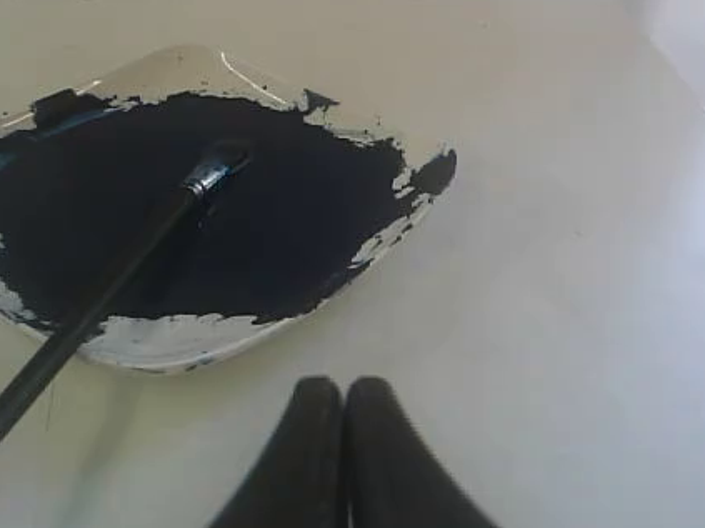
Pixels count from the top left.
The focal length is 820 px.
Operator: Depth to the brush at 49,367, please. [centimeters]
Robot: 29.7cm
Operator: Let me know the depth of the dish at 182,342. [centimeters]
Robot: 34.4cm
Operator: what is distance of point 467,283 to the camera
[centimeters]
Robot: 40.2cm
Operator: Tell me how far into the scene point 72,235 sits, measured from the camera. [centimeters]
Robot: 40.5cm
